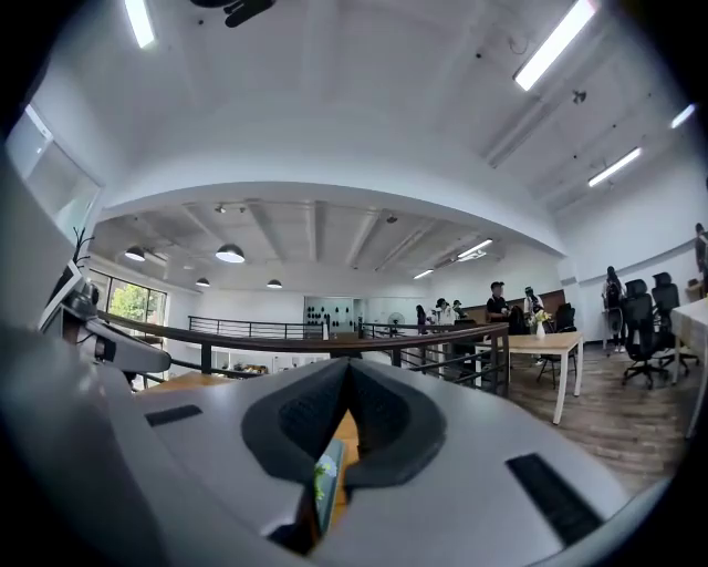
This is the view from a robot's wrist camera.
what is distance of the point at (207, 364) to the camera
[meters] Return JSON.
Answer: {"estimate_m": 0.84}
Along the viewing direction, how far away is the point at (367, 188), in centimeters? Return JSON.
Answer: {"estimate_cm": 134}
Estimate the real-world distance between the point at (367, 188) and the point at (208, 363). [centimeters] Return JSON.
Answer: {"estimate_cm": 180}
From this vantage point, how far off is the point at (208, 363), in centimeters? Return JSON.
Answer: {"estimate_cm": 85}
